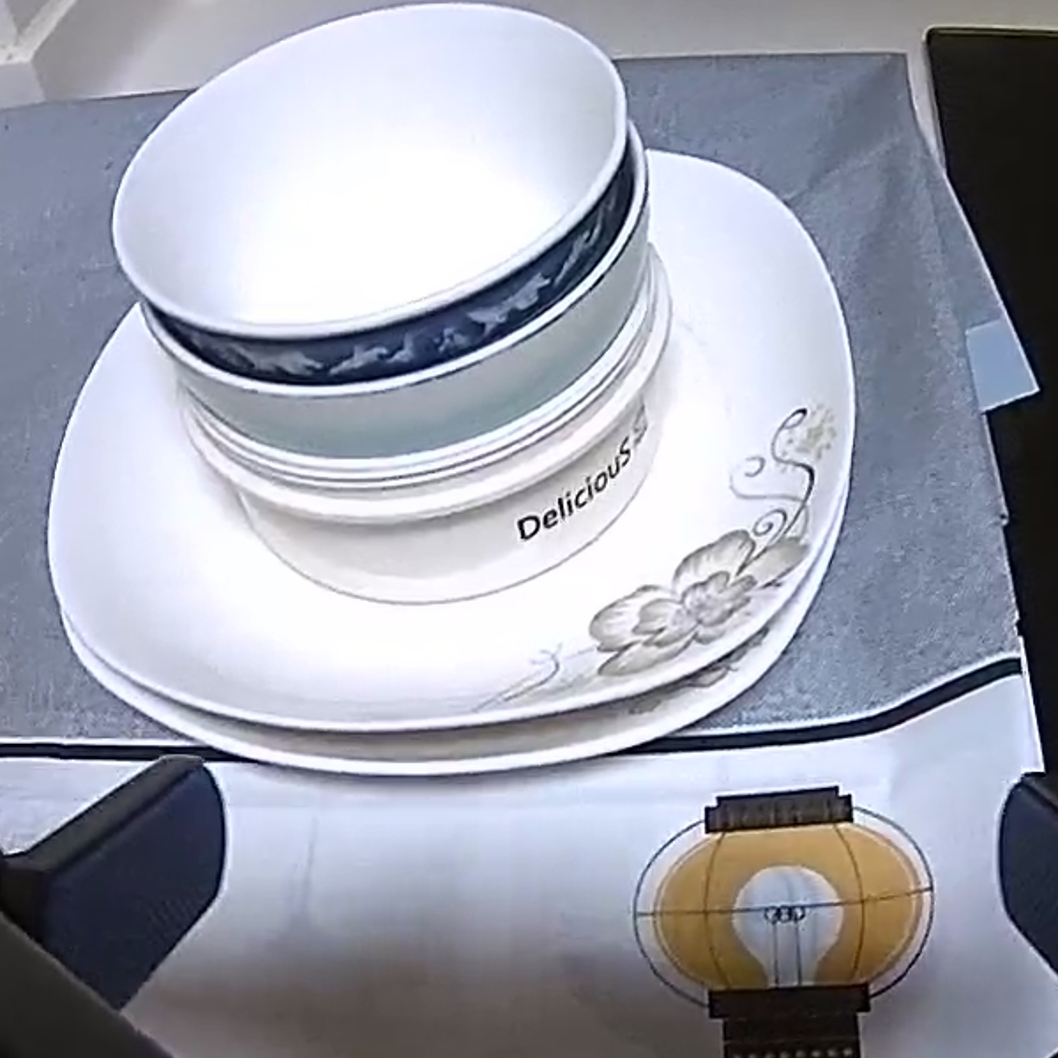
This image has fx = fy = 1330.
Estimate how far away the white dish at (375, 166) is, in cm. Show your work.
Real span ≈ 11.7 cm
Edges: (117, 249), (621, 91)
Span in pixels = √((621 - 117)² + (249 - 91)²) = 528 px
Distance = focal length × real span / span in pixels = 1330 × 11.7 / 528 = 29.5 cm
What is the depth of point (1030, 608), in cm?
32.2
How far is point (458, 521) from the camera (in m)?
0.296
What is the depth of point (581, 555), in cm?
32.6
